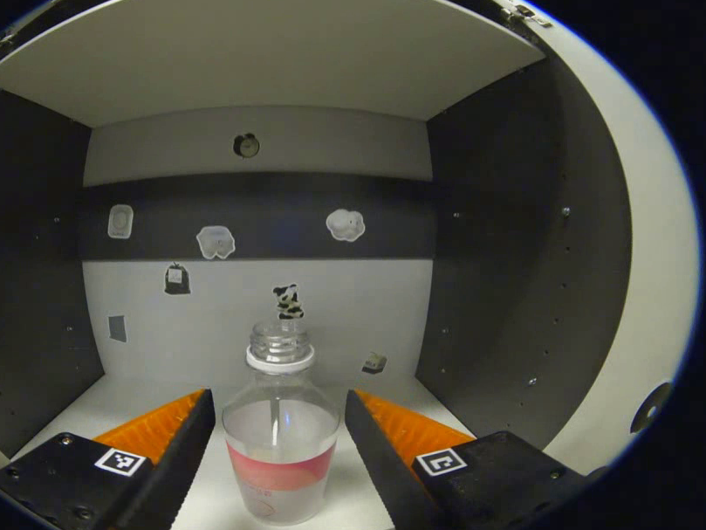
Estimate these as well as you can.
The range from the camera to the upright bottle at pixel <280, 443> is 0.097 metres.
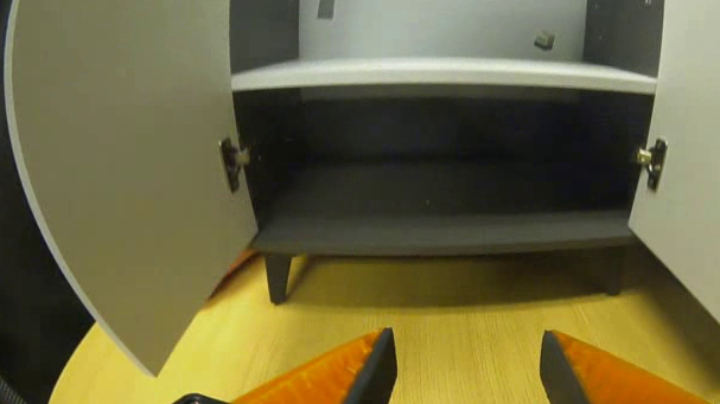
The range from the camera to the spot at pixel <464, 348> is 0.359 metres.
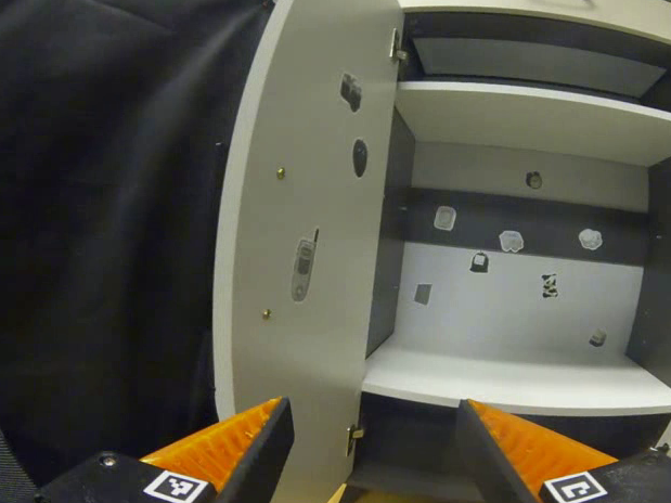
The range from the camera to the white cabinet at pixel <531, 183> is 0.545 metres.
